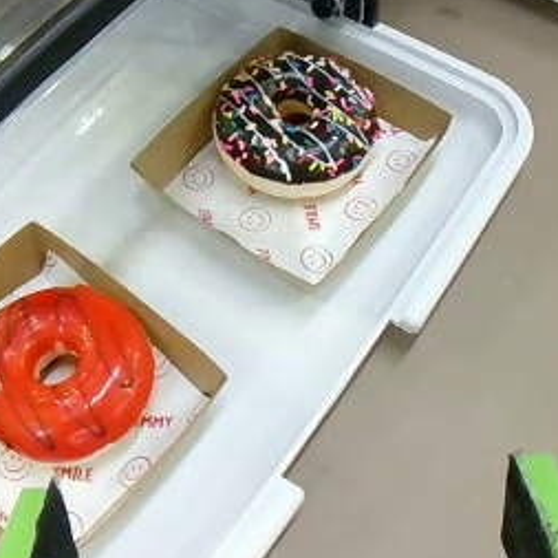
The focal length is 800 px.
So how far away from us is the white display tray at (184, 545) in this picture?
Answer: The white display tray at (184, 545) sits about 36.0 cm away.
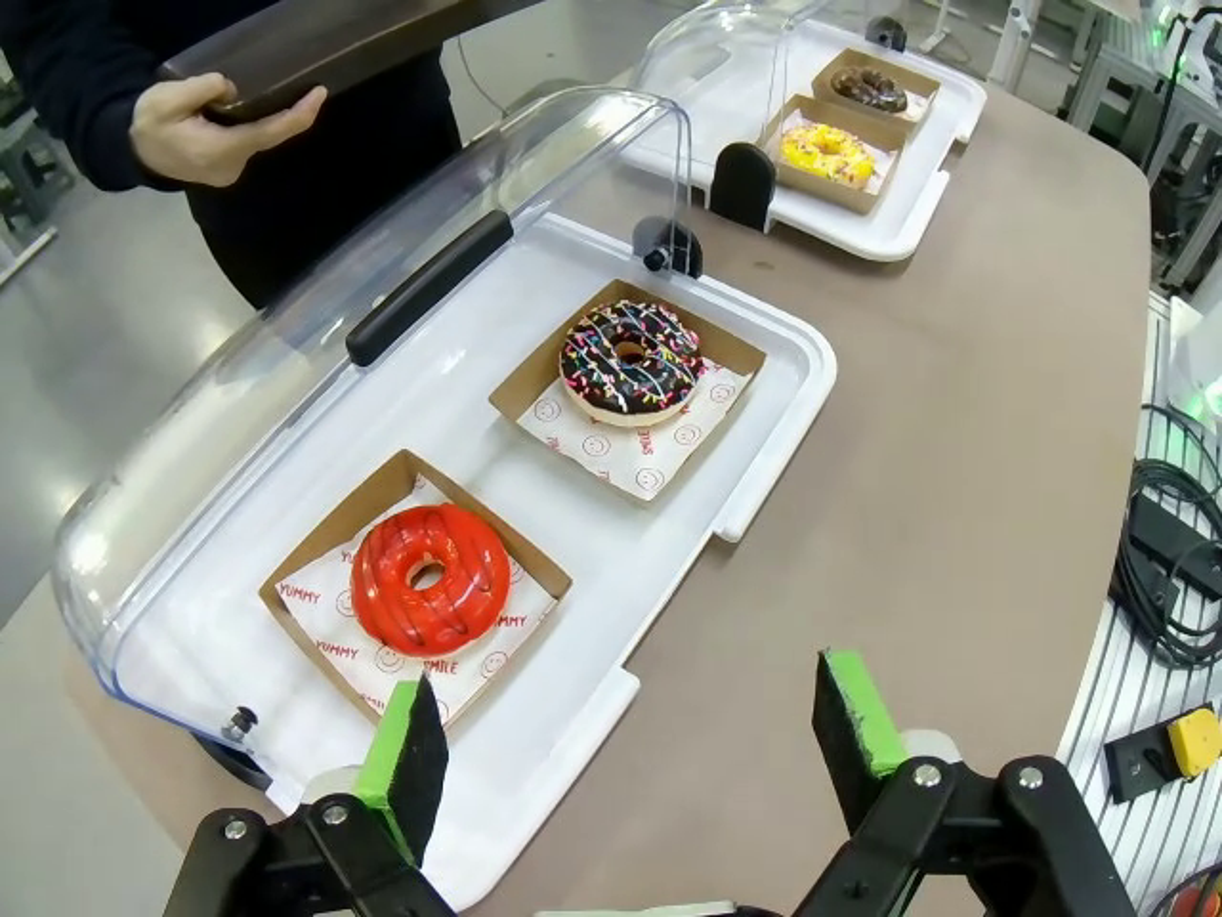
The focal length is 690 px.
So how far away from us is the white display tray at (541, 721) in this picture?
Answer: The white display tray at (541, 721) sits about 36.1 cm away.
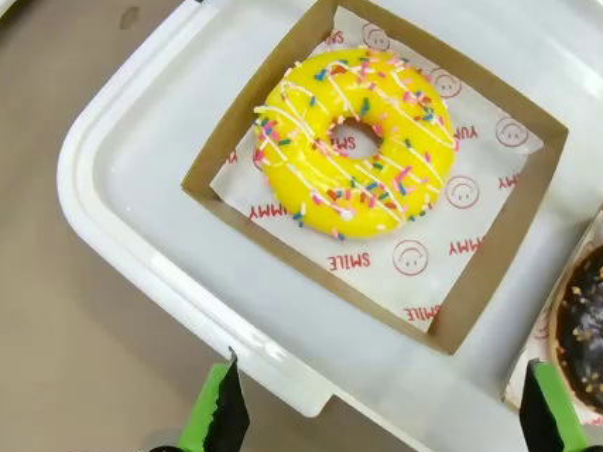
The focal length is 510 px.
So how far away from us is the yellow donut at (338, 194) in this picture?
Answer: The yellow donut at (338, 194) sits about 21.8 cm away.
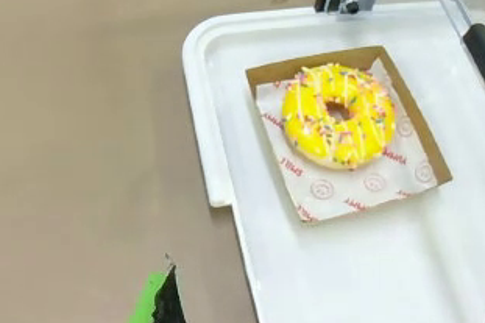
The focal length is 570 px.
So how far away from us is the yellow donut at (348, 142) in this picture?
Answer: The yellow donut at (348, 142) sits about 44.0 cm away.
